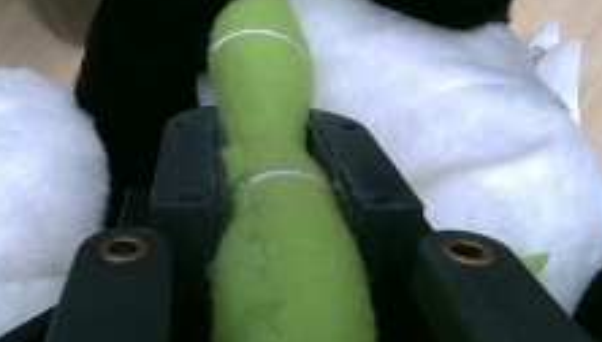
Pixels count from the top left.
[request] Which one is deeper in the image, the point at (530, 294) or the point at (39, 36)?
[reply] the point at (39, 36)
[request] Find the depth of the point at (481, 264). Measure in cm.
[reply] 7.3 cm
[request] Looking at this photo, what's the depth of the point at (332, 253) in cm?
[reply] 7.5 cm
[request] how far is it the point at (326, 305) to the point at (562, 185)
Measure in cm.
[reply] 5.0 cm
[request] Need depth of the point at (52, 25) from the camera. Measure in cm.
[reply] 24.2 cm
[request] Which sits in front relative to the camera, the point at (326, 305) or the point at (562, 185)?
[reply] the point at (326, 305)
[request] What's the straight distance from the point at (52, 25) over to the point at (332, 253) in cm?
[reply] 21.4 cm
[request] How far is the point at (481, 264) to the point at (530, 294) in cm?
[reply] 0.6 cm
